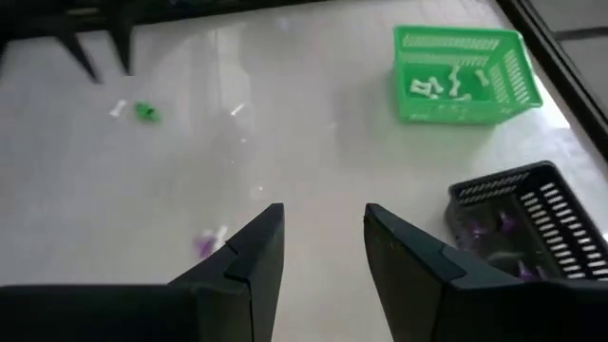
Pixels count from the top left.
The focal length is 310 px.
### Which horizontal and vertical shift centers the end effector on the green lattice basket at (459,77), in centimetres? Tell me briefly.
You'd go 19.5 cm to the right and 2.5 cm up.

